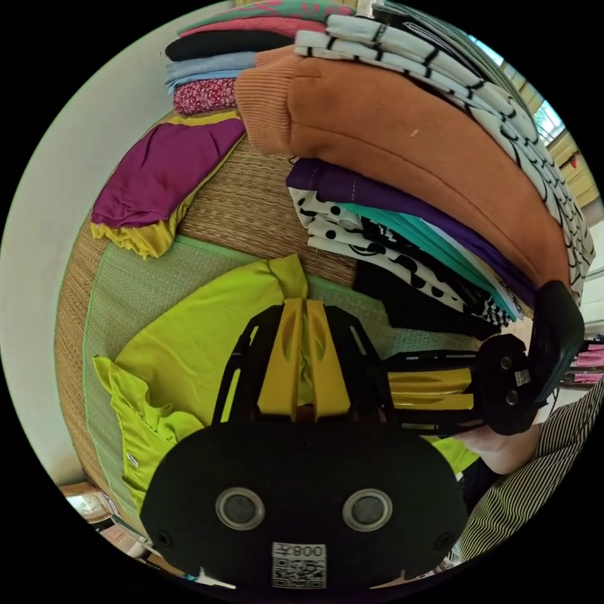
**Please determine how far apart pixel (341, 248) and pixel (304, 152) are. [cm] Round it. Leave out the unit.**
13

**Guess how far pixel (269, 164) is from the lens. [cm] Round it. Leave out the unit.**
26

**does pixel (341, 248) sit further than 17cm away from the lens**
yes

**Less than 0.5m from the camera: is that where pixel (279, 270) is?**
yes

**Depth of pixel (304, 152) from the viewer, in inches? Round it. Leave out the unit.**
4

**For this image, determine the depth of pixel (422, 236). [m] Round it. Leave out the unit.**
0.17

